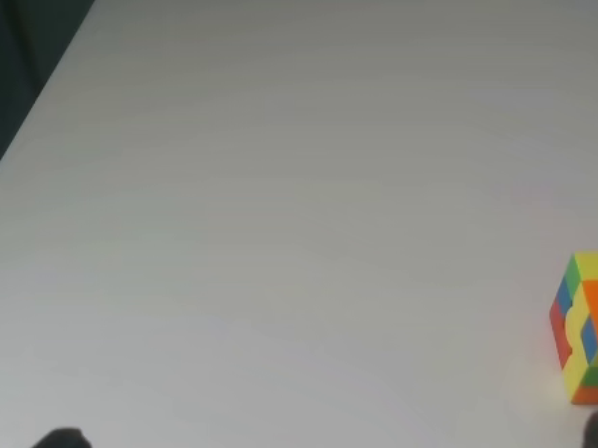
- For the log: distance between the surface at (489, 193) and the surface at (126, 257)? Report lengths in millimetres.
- 222 millimeters
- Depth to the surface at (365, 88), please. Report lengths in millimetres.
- 566 millimeters
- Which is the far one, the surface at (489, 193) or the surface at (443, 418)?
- The surface at (489, 193)
